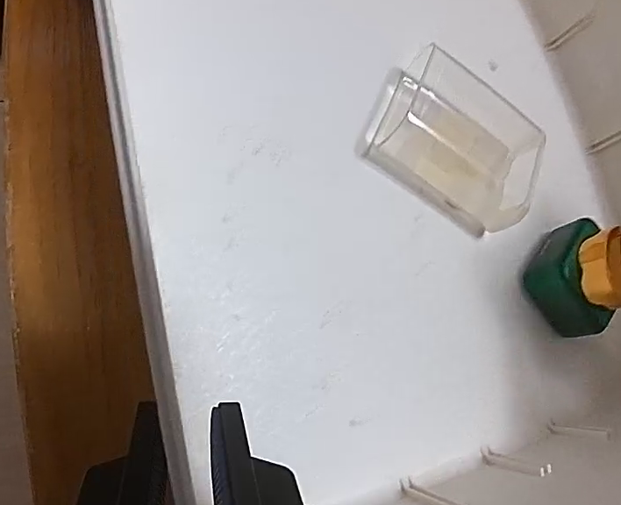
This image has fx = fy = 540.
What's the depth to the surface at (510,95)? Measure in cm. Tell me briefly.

The estimated depth of the surface at (510,95) from the camera is 24.5 centimetres.

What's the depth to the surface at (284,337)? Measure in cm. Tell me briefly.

The estimated depth of the surface at (284,337) from the camera is 17.8 centimetres.

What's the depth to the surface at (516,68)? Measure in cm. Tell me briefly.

The estimated depth of the surface at (516,68) from the camera is 25.2 centimetres.

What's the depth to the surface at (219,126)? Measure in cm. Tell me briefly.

The estimated depth of the surface at (219,126) from the camera is 18.6 centimetres.

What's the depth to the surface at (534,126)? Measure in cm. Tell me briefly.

The estimated depth of the surface at (534,126) from the camera is 24.6 centimetres.

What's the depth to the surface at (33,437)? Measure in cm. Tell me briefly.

The estimated depth of the surface at (33,437) from the camera is 14.4 centimetres.

